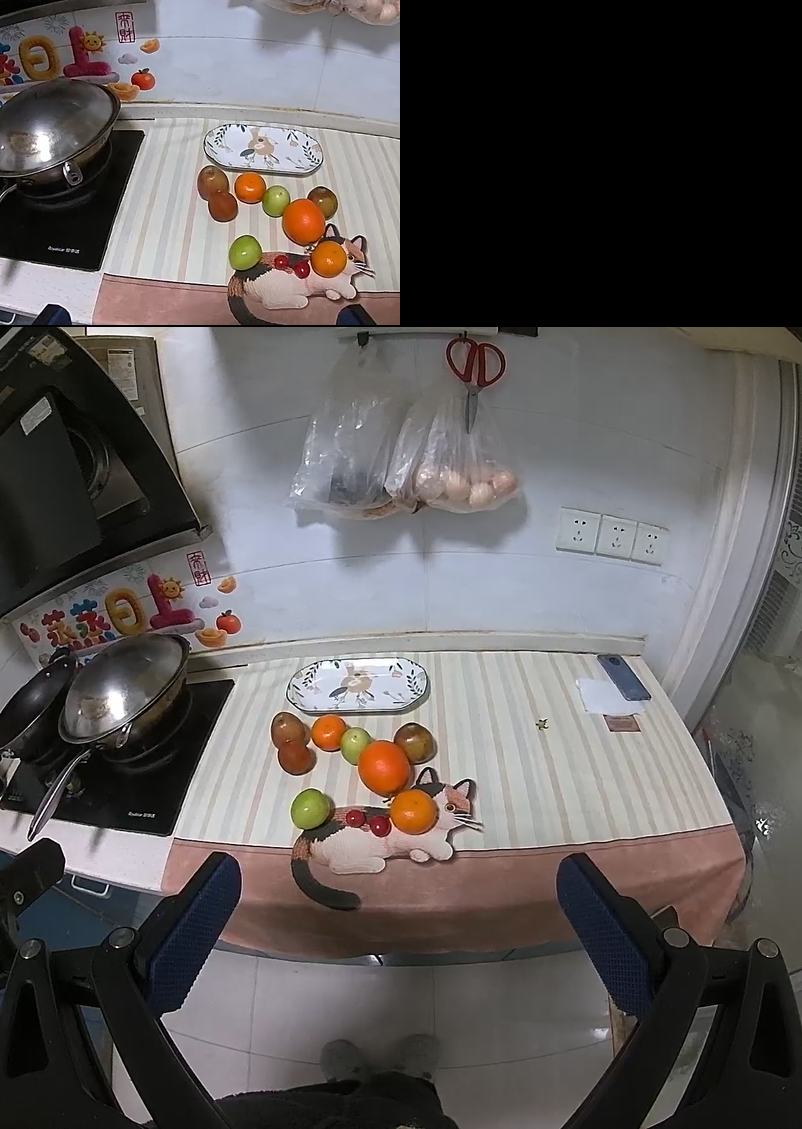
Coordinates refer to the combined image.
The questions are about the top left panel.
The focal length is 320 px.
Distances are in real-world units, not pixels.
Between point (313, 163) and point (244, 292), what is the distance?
35.2 centimetres

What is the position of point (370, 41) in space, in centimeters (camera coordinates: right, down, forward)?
(40.2, -30.6, 66.3)

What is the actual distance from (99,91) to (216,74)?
28.7 centimetres

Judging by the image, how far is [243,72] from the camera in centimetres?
77.2

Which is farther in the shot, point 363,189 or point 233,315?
point 363,189

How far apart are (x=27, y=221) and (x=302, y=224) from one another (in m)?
0.555

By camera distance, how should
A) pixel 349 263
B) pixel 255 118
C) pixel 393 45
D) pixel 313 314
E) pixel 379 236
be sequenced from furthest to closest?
pixel 255 118
pixel 393 45
pixel 379 236
pixel 349 263
pixel 313 314

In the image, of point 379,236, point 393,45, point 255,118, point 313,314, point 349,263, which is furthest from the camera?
point 255,118

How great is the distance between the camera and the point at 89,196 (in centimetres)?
65.9

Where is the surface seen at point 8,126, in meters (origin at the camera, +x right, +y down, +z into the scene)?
(-0.360, -0.079, 0.533)

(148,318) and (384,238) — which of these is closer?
(148,318)

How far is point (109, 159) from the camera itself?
74.7cm

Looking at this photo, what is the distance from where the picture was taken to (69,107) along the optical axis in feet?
2.014

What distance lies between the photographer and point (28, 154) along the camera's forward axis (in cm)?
51.2

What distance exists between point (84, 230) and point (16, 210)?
19.1 centimetres

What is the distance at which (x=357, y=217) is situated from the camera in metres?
0.615

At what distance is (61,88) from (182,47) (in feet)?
0.964

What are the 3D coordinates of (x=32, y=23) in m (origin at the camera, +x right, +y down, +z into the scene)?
(-0.422, -0.373, 0.694)

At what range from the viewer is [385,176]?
70.6 centimetres

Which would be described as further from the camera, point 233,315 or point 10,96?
point 10,96

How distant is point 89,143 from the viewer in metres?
0.558

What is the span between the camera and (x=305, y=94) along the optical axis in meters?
0.795

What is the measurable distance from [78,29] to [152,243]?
0.542 metres
